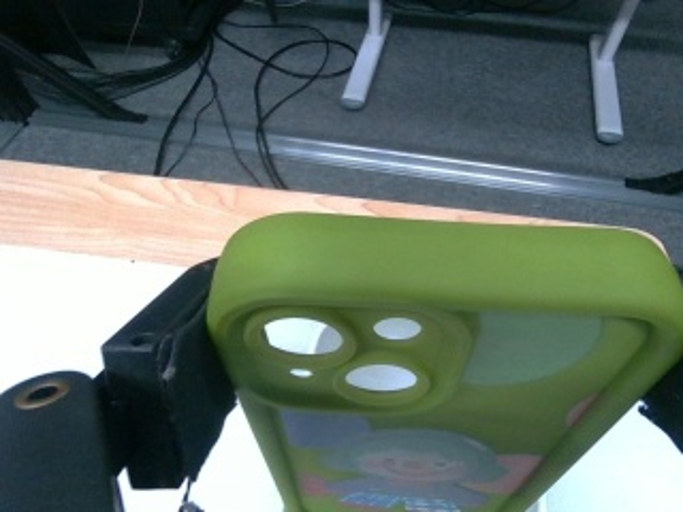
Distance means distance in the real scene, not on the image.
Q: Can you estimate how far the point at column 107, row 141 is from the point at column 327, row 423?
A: Around 4.8 feet.
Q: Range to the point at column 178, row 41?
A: Around 5.0 feet.
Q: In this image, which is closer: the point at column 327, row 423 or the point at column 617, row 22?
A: The point at column 327, row 423.
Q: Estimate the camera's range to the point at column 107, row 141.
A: Around 4.5 feet.
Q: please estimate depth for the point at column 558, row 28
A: Around 5.1 feet.
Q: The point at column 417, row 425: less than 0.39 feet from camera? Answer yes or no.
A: Yes.
